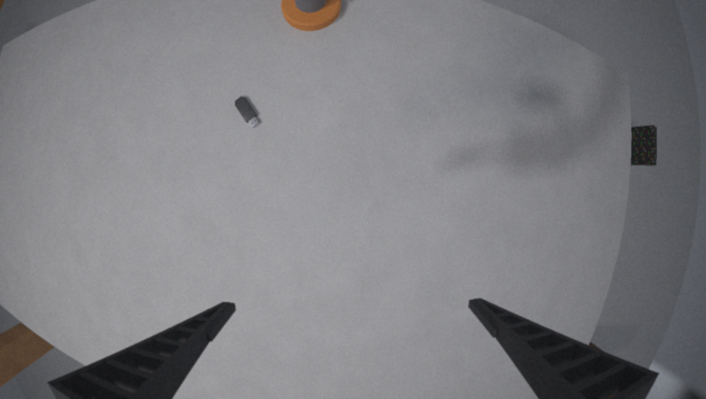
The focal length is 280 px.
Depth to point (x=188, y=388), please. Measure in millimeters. 416 mm
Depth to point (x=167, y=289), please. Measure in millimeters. 394 mm
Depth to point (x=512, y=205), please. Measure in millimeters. 414 mm
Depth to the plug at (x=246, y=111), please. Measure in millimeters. 369 mm
